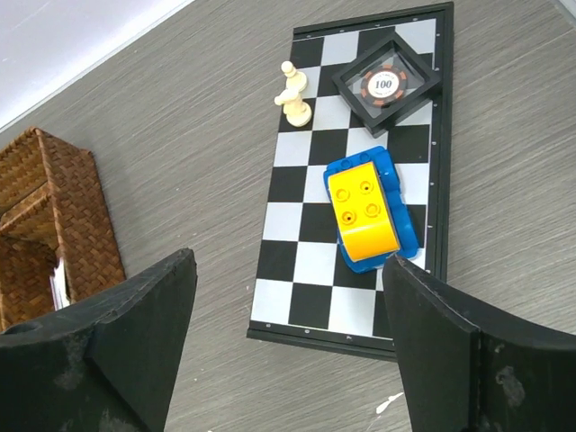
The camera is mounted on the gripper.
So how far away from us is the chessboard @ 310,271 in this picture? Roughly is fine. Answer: approx. 33 centimeters
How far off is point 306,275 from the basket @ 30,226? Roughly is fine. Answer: approx. 34 centimeters
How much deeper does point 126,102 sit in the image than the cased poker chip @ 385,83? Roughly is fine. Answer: approx. 20 centimeters
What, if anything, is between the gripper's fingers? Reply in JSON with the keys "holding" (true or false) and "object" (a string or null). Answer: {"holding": false, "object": null}
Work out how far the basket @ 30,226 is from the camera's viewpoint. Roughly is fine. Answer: approx. 46 centimeters
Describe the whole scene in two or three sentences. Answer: A black-and-white checkered board lies on a grey wood-grain surface, with a yellow and blue toy block piece, a framed poker chip and cream-coloured chess pieces on or beside it. A brown woven basket stands off to the left. Two dark gripper fingers reach in from the bottom of the view.
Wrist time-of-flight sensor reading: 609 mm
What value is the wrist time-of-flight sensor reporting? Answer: 609 mm
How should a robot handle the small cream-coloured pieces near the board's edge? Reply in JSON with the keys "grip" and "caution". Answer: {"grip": "pinch one piece gently around its body", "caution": "move slowly so that neighbouring pieces are not knocked over"}
